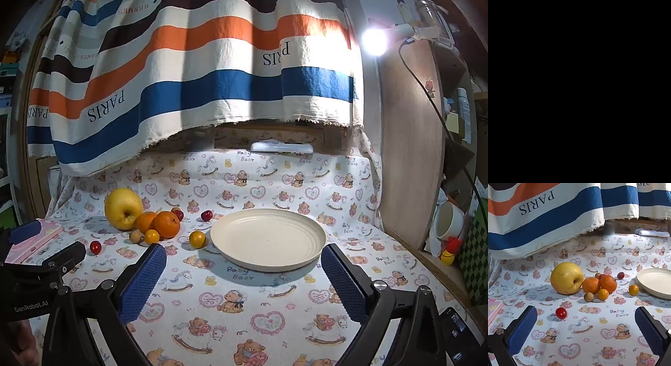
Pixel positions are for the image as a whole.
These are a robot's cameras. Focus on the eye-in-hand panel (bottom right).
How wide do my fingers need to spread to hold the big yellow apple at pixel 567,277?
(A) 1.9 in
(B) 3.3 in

B

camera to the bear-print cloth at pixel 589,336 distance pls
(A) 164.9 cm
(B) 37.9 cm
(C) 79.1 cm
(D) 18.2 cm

D

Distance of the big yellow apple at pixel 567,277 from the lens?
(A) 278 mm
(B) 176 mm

A

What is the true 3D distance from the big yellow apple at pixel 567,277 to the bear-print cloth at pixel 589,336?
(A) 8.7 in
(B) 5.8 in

B

